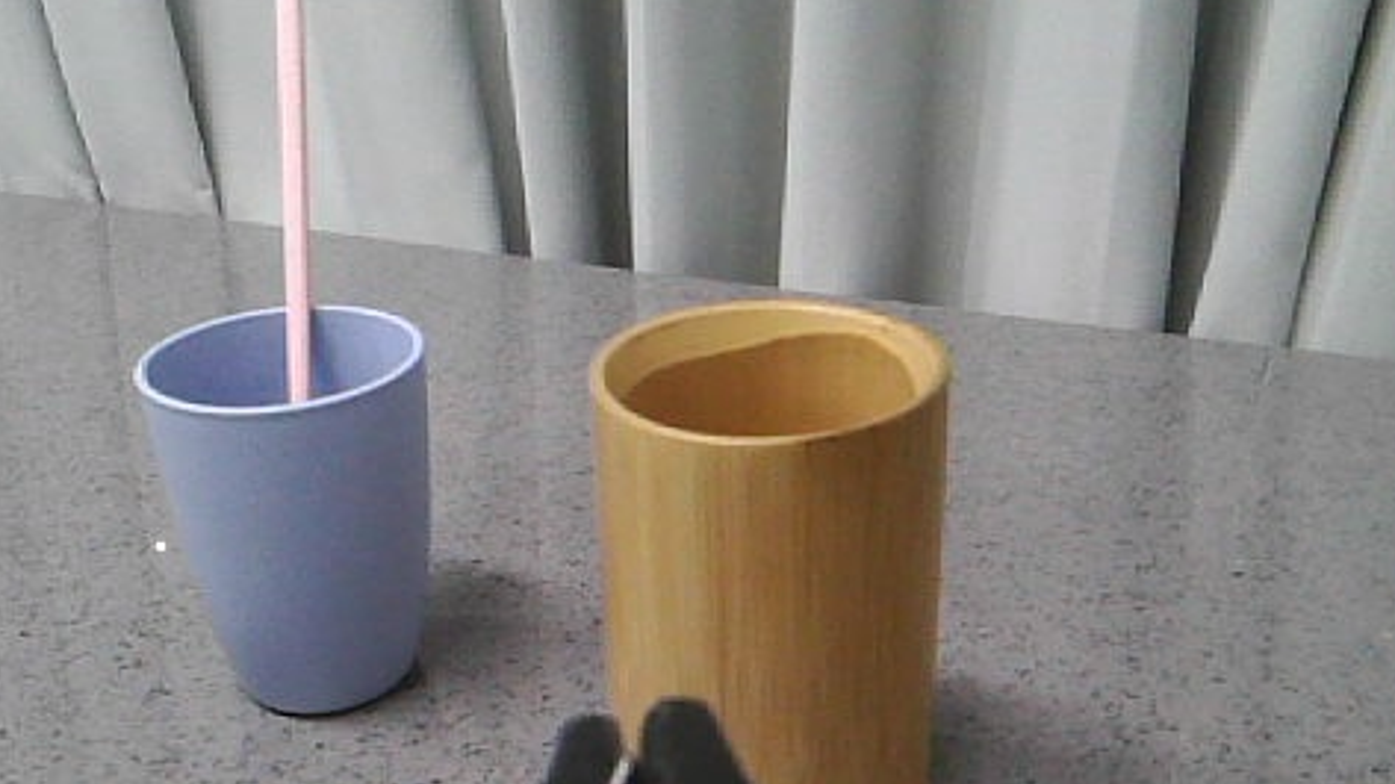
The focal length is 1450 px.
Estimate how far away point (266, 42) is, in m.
0.836
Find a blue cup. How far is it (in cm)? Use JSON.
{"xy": [299, 499], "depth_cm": 38.3}
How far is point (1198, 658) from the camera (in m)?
0.438
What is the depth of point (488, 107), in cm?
80.9
